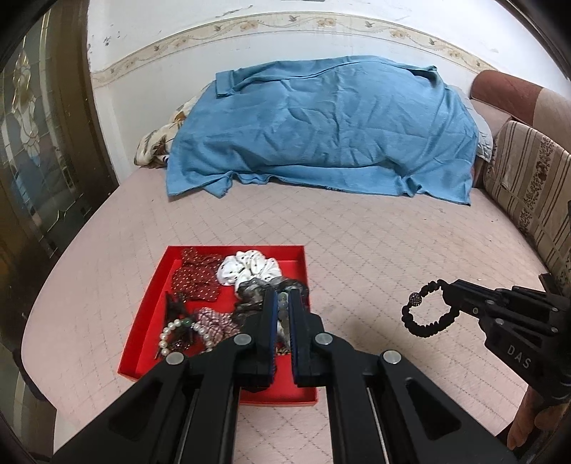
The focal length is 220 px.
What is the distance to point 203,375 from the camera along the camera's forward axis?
6.4cm

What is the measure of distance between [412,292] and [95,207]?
4.183 ft

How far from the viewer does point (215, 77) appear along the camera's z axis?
2.107 ft

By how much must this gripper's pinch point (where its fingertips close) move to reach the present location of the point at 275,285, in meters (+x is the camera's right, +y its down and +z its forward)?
(-0.009, 0.022, 0.138)

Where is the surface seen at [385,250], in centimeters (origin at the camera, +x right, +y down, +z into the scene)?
(19.0, 2.1, 37.9)

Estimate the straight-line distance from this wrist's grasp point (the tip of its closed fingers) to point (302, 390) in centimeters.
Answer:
15.7

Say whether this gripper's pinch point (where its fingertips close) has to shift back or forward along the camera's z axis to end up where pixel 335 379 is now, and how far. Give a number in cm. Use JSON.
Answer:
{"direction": "back", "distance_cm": 7.3}

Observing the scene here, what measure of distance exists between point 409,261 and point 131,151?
1.293 meters

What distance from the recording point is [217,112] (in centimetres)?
61.0

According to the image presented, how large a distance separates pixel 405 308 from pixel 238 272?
0.763ft

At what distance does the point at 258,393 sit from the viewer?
20.2 centimetres

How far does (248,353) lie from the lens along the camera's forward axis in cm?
7.5

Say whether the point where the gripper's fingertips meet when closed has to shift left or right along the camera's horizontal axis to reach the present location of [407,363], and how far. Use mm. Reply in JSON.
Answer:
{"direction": "right", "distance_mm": 44}

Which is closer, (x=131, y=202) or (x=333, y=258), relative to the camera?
(x=333, y=258)

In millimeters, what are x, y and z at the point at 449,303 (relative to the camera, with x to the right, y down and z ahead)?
(137, 53, 137)

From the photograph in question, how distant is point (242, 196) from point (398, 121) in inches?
18.41

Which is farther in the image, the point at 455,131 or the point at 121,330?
the point at 455,131

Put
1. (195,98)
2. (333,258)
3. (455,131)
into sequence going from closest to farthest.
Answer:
1. (333,258)
2. (455,131)
3. (195,98)

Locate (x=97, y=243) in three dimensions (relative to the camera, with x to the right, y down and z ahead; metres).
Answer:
(-0.472, 0.009, 0.409)

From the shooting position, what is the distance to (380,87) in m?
0.464

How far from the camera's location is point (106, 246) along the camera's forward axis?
39.7 centimetres

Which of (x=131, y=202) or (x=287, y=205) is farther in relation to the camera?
(x=131, y=202)

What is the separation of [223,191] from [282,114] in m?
0.274

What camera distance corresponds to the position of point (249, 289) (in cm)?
25.7

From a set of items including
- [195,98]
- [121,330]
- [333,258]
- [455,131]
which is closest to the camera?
[121,330]

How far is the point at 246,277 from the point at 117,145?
1.126 metres

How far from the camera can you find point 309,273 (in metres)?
0.346
